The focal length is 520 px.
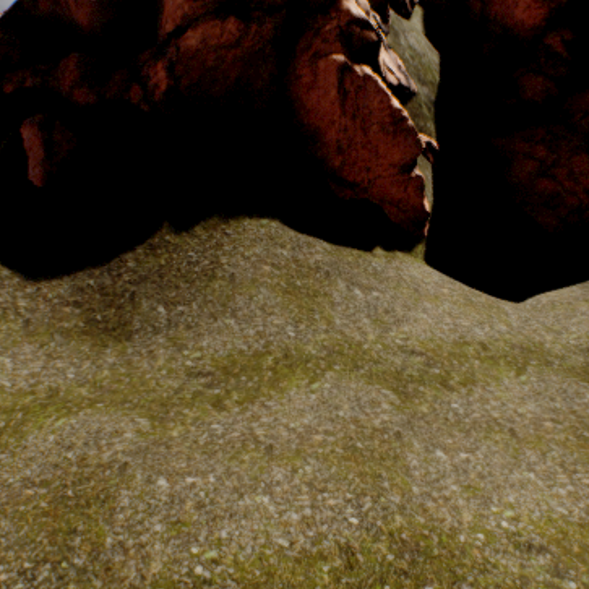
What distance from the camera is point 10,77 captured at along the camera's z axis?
1129cm

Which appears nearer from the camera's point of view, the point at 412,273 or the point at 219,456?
the point at 219,456

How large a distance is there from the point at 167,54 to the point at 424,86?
6.04m

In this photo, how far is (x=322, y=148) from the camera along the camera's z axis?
32.9 feet

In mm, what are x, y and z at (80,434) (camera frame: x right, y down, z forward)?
(-2379, 1604, 6166)

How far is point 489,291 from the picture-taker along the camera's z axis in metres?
9.92

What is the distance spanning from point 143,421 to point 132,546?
65.1 inches

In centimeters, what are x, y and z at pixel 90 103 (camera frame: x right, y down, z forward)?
(-366, -347, 1034)

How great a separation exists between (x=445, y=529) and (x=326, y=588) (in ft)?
4.42

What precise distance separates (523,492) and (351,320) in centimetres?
358

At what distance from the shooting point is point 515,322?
8.51 metres

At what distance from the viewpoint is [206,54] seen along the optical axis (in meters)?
9.70

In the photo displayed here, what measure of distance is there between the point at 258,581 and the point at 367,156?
7608 millimetres

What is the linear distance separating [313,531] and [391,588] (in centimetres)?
90

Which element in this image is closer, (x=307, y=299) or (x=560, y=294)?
(x=307, y=299)

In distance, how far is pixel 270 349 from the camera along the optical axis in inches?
294

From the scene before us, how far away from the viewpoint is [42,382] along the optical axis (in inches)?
287

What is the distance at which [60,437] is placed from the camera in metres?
6.21

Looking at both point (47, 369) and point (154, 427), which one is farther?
point (47, 369)

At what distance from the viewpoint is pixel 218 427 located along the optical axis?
20.3 feet

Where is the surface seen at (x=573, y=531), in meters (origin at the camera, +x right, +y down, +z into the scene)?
(2.98, 2.54, 5.07)

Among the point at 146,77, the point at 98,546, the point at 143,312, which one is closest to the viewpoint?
the point at 98,546

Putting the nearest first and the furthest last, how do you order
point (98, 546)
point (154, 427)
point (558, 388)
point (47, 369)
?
point (98, 546) < point (154, 427) < point (558, 388) < point (47, 369)
